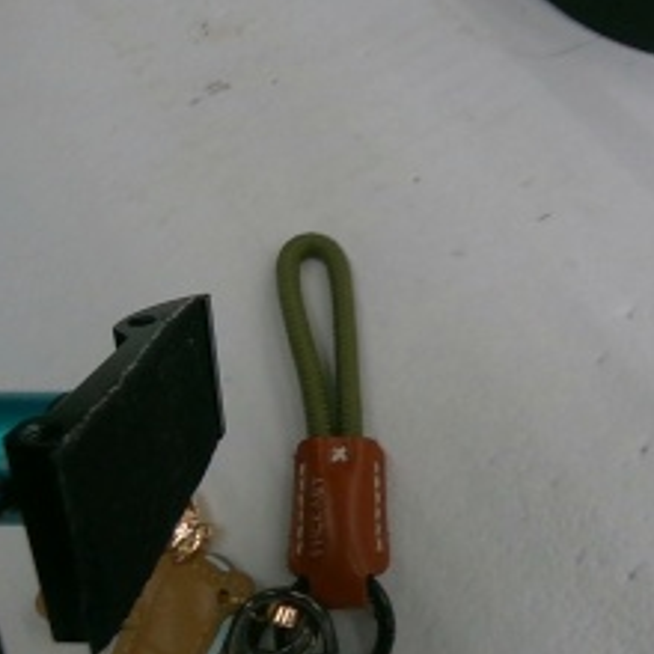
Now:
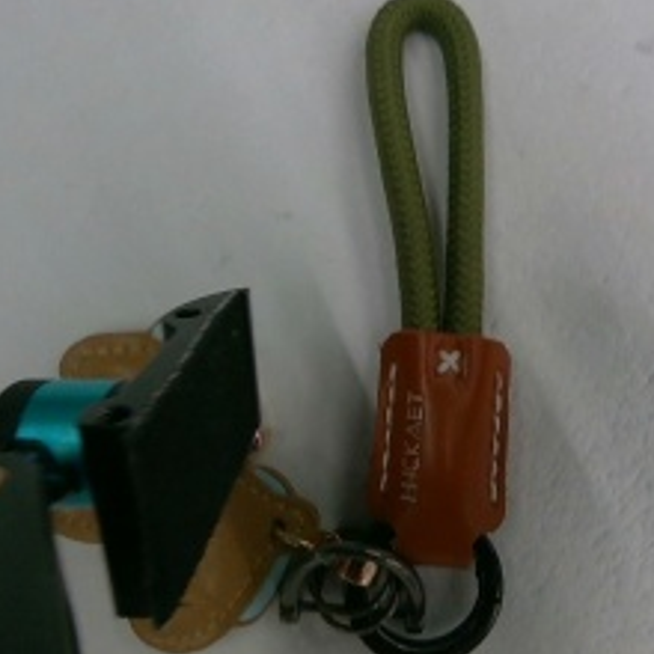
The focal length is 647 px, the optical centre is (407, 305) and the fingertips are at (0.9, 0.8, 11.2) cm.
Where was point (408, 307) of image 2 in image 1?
[311, 424]
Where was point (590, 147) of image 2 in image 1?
[429, 316]
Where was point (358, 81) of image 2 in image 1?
[270, 290]
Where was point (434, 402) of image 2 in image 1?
[330, 482]
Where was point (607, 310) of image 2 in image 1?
[453, 419]
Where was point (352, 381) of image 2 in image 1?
[276, 488]
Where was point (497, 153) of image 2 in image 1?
[367, 325]
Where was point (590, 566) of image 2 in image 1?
[463, 606]
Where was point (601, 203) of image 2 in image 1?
[441, 351]
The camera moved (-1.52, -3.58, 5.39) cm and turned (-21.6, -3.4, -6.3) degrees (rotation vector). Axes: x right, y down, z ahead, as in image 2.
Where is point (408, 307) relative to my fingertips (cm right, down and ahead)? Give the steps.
Match in image 1: (311, 424)
Lens distortion: small
With the camera's turn undone = (311, 424) rotated by (21.6, 3.4, 6.3) degrees = (351, 168)
Parallax in y = 168 - 307 = -139 px
Pixels from centre = 168 - 305 = -137 px
Depth = (focal length × move down - pixels from centre × move ahead) / parallax = (647 × (-3.58) - (-137) × 5.39) / (-139) = (-2316.26 - (-738.43)) / (-139) = -1577.83 / (-139) = 11.4 cm
Right of the camera = (x - centre x) × depth / focal length = (408 - 407) × 11.4 / 647 = 0.0 cm
Down from the camera = (y - centre y) × depth / focal length = (307 - 305) × 11.4 / 647 = 0.0 cm
Offset = (right, down, depth) - fingertips = (0.0, 0.0, 11.4) - (0.9, 0.8, 11.2) = (-0.9, -0.8, 0.2) cm
Between the fingers? yes
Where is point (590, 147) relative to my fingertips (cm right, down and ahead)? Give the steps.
Match in image 1: (429, 316)
Lens distortion: small
With the camera's turn undone = (429, 316) rotated by (21.6, 3.4, 6.3) degrees = (484, 66)
Parallax in x = 484 - 590 = -106 px
Pixels from centre = 484 - 407 = 77 px
Depth = (focal length × move right - pixels from centre × move ahead) / parallax = (647 × (-1.52) - 77 × 5.39) / (-106) = (-983.44 - 415.03) / (-106) = -1398.47 / (-106) = 13.2 cm
Right of the camera = (x - centre x) × depth / focal length = (590 - 407) × 13.2 / 647 = 3.7 cm
Down from the camera = (y - centre y) × depth / focal length = (147 - 305) × 13.2 / 647 = -3.2 cm
Offset = (right, down, depth) - fingertips = (3.7, -3.2, 13.2) - (0.9, 0.8, 11.2) = (2.8, -4.0, 2.0) cm
Between the fingers? no
